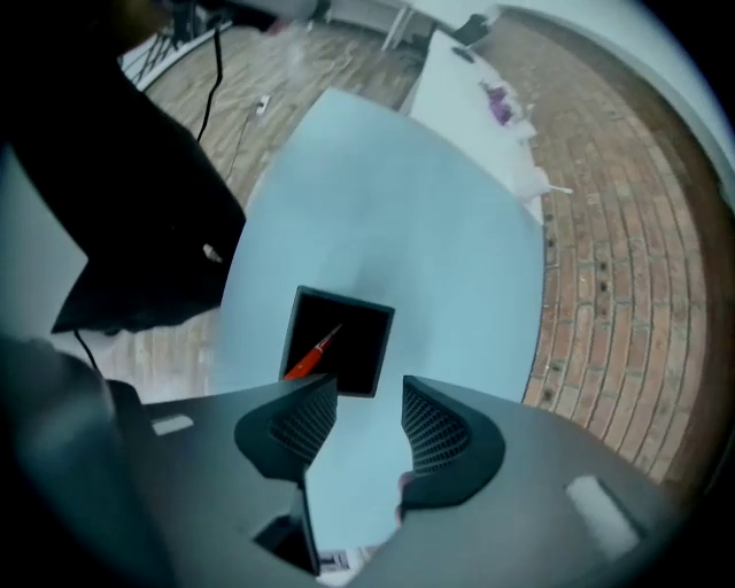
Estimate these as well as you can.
### depth from camera for the black square pen holder
Roughly is fine. Tell me briefly. It may not be in the frame, in which case answer "none".
151 millimetres from the camera.

### Give me the range from the camera to pixel (386, 222). Roughly is fine. Tell me briefly.
It's 261 millimetres away.

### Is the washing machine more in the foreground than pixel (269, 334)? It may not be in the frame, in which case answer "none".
none

